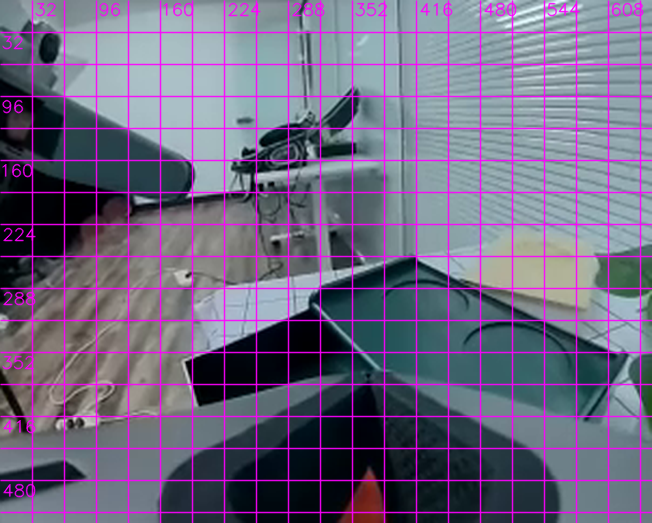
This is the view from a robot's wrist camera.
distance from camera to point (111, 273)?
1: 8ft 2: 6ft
1: 8ft
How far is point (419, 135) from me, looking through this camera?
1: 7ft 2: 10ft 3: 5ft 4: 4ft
4: 4ft
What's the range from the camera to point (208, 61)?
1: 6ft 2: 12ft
2: 12ft
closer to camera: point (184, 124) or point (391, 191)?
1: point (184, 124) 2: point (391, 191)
2: point (391, 191)
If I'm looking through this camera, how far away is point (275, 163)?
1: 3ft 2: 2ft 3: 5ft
3: 5ft
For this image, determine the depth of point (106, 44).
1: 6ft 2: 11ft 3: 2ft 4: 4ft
2: 11ft
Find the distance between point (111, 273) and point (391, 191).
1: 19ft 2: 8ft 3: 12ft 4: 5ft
2: 8ft
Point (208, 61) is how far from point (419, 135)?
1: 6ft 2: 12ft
2: 12ft
